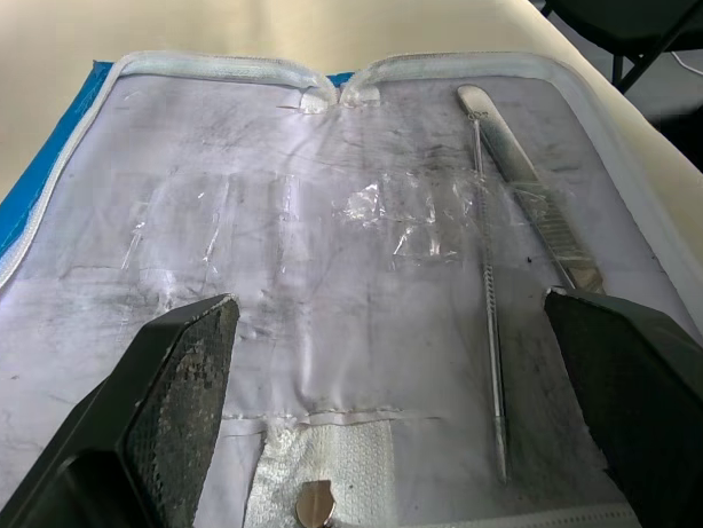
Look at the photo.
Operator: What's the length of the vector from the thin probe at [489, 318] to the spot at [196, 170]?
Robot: Roughly 9.4 centimetres.
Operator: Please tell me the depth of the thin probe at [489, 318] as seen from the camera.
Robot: Roughly 10.3 centimetres.
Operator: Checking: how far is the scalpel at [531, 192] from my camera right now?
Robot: Roughly 12.5 centimetres.
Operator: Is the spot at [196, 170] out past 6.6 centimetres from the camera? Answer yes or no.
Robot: Yes.
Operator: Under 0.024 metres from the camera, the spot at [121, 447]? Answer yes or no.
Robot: No.
